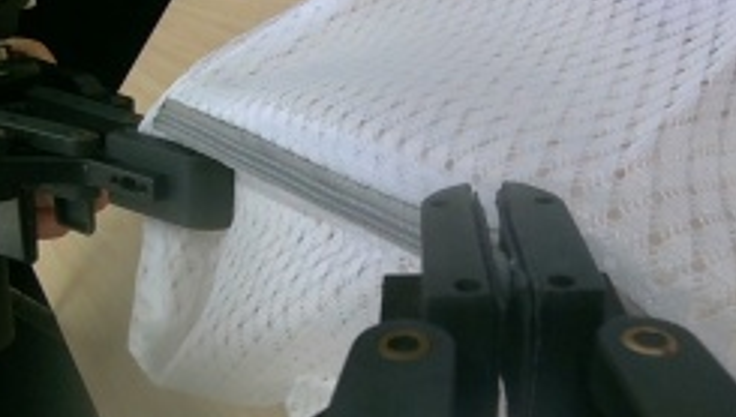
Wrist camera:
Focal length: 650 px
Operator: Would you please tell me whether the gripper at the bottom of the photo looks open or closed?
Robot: The gripper looks closed or nearly closed, with its two fingers very near each other.
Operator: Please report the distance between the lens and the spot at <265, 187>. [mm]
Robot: Close to 172 mm.
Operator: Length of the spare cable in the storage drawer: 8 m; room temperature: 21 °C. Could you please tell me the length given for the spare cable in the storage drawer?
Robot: 8 m
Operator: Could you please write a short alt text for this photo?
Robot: Dark robot grippers by a white mesh bag with a grey strip across it, on a light wood-coloured surface.
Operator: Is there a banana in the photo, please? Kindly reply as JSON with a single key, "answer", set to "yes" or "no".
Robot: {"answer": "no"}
